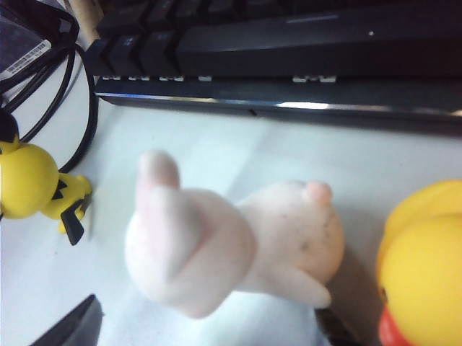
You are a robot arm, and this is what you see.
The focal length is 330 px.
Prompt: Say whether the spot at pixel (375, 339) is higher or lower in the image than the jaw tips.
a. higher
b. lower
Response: b

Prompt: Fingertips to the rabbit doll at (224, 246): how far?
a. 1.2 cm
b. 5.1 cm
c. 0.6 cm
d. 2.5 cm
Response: d

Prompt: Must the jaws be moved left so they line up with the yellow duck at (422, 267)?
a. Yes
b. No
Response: b

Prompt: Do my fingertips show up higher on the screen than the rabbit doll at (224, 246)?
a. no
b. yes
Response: a

